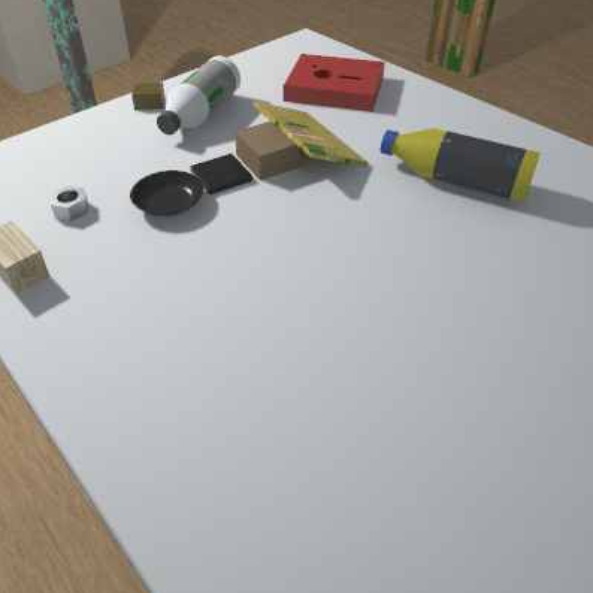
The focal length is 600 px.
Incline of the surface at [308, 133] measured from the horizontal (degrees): 26
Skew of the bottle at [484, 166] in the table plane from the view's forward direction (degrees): 65
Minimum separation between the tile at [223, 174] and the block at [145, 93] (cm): 17
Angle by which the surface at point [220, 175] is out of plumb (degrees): 90
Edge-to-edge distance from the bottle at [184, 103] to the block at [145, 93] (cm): 3
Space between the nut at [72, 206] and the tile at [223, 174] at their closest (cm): 13
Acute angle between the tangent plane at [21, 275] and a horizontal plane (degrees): 90
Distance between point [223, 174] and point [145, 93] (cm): 22
